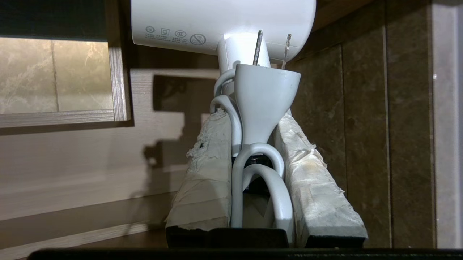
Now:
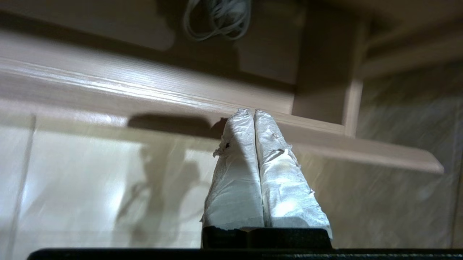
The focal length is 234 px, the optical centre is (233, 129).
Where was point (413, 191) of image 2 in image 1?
[326, 115]
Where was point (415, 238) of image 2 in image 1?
[331, 144]
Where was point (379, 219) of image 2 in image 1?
[315, 140]
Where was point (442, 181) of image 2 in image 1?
[337, 105]
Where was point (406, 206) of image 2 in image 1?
[325, 126]
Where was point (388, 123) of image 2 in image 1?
[309, 75]
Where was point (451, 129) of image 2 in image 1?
[336, 71]
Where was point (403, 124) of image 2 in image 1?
[316, 74]
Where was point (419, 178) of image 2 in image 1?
[327, 107]
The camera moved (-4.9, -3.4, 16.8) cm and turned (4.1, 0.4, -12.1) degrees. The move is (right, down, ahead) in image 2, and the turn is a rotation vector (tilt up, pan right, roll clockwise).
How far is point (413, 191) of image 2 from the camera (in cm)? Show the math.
Match in image 1: (326, 115)
Lens distortion: small
Corrected for the turn = (326, 115) rotated by (-4.1, -0.4, 12.1) degrees = (323, 151)
Shift in x = 323 - 413 = -90 px
Pixels from centre = 323 - 233 = 90 px
Depth = (focal length × move right - pixels from centre × move ahead) / shift = (234 × (-4.9) - 90 × 16.8) / (-90) = (-1146.6 - 1512) / (-90) = -2658.6 / (-90) = 29.5 cm
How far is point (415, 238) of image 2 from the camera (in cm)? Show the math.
Match in image 1: (331, 144)
Lens distortion: small
Corrected for the turn = (331, 144) rotated by (-4.1, -0.4, 12.1) degrees = (323, 181)
Shift in x = 323 - 415 = -92 px
Pixels from centre = 323 - 233 = 90 px
Depth = (focal length × move right - pixels from centre × move ahead) / shift = (234 × (-4.9) - 90 × 16.8) / (-92) = (-1146.6 - 1512) / (-92) = -2658.6 / (-92) = 28.9 cm
